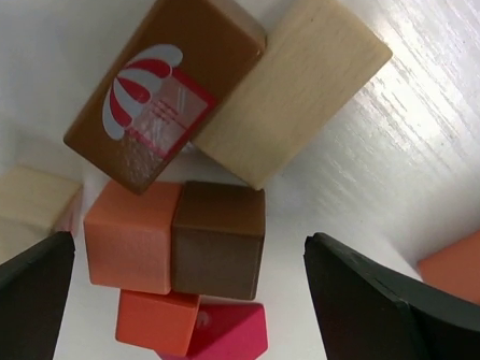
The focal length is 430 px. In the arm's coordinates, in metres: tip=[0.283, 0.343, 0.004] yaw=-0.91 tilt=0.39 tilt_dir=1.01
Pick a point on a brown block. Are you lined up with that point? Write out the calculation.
Brown block: at (196, 43)
Going straight down, the gripper lands at: (188, 239)
Gap right in the picture ≈ 0.004 m
Gap up in the picture ≈ 0.069 m
Picture right, in the arm's axes = (cos(yaw), sin(yaw)) = (cos(-0.91), sin(-0.91)) = (0.614, -0.790)
Picture up, in the arm's axes = (-sin(yaw), cos(yaw)) = (0.790, 0.614)
Move = gap right × picture right + gap up × picture up = 0.004 × (0.614, -0.790) + 0.069 × (0.790, 0.614) = (0.057, 0.039) m
Goal = tip + move = (0.283, 0.343) + (0.057, 0.039) = (0.340, 0.382) m
Distance to move = √(0.057² + 0.039²) = 0.069 m
Lined up (within 0.02 m)? 0.069 ≥ 0.02, so no
